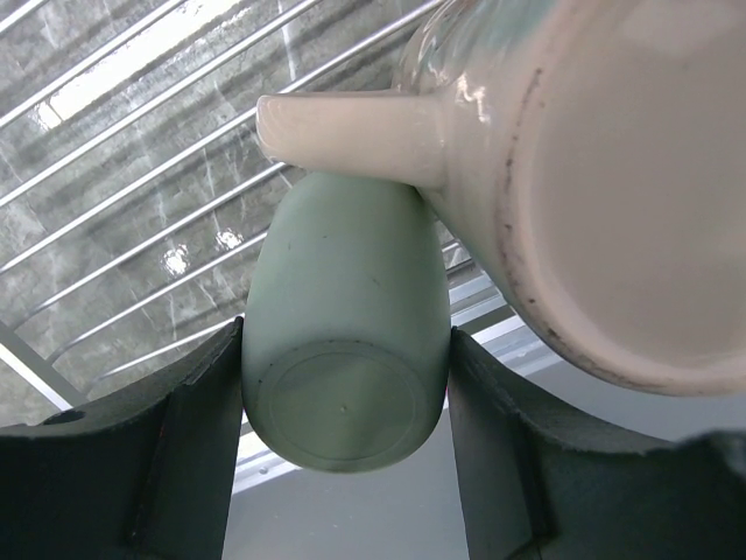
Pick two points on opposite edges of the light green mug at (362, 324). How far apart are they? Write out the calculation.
Actual size ≈ 5.5 cm
Edge pixels: (245, 317), (448, 330)
Size in pixels = √((448 − 245)² + (330 − 317)²) = 203 px
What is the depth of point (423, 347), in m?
0.114
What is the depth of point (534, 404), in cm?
8.6
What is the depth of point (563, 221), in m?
0.064
